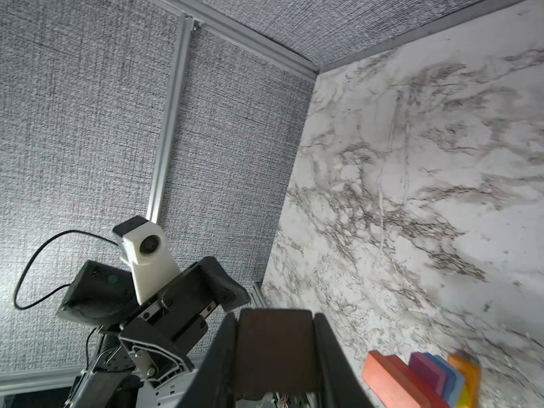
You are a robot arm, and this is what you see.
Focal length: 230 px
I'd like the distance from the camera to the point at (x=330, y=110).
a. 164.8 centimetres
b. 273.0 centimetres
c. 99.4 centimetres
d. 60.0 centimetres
d

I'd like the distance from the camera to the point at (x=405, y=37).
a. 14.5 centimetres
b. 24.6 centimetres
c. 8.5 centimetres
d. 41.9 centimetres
d

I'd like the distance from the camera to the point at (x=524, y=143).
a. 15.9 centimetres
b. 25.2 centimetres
b

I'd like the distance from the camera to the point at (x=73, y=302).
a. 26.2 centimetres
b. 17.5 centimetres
a

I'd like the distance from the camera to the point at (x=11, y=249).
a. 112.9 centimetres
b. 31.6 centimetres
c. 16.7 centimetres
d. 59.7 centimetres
d

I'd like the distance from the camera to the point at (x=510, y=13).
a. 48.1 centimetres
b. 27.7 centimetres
b

